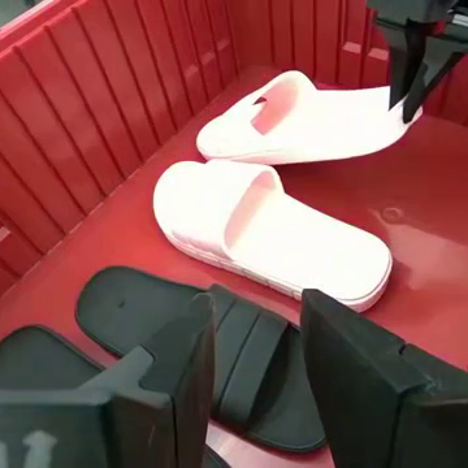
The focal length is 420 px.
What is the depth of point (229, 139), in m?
0.453
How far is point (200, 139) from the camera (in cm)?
47.2
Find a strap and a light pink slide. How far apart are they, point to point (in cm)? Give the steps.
Strap: pixel (224, 180), depth ≈ 38.9 cm
Light pink slide: pixel (229, 219), depth ≈ 36.4 cm
Offset in the image plane ≈ 3.7 cm
Depth offset = 38.9 - 36.4 = 2.5 cm
Total distance = √(offset in the image plane² + depth offset²) = √(3.7² + 2.5²) = 4.5 cm
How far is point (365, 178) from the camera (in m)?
0.442
